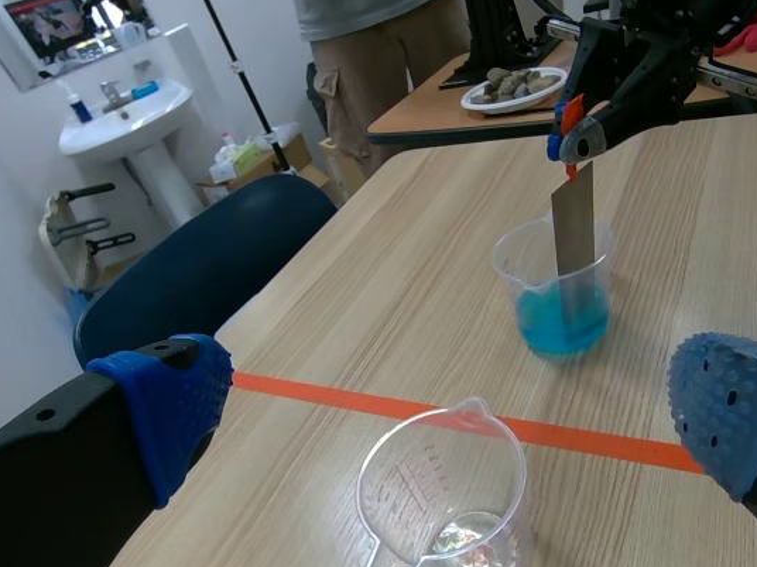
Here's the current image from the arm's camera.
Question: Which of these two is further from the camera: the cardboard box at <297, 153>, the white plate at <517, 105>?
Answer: the cardboard box

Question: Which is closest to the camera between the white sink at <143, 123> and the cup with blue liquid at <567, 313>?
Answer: the cup with blue liquid

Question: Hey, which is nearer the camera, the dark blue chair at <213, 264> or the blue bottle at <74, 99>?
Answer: the dark blue chair

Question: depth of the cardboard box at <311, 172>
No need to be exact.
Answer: 235 cm

